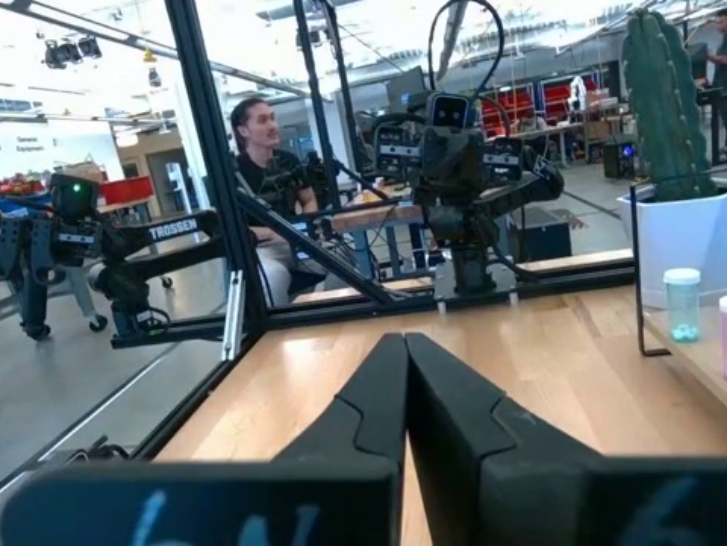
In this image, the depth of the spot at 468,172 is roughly 60 cm.
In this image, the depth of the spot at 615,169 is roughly 485 cm.
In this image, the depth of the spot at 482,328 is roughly 66 cm.
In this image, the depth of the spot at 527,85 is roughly 459 cm.
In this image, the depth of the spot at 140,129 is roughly 468 cm.
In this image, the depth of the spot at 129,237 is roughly 87 cm.
